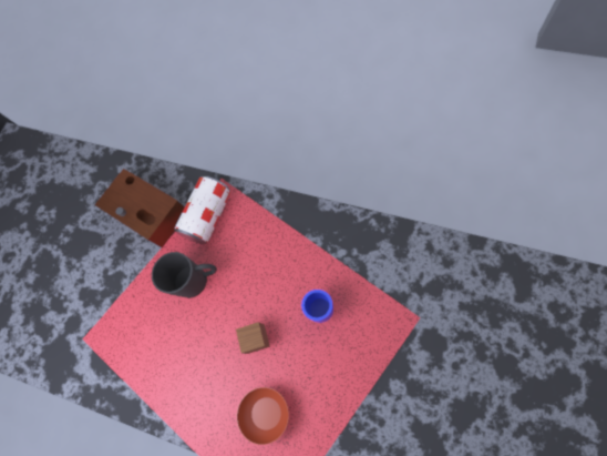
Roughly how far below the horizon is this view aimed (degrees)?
68 deg
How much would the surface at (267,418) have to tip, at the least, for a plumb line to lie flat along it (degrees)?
90 deg
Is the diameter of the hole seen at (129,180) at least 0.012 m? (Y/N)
Y
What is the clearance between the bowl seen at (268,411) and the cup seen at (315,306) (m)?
0.131 m
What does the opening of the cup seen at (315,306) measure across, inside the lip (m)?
0.044 m
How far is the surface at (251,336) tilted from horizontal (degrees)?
0 deg
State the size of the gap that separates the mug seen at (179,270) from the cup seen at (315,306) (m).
0.177 m
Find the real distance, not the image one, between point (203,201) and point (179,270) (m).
0.145 m
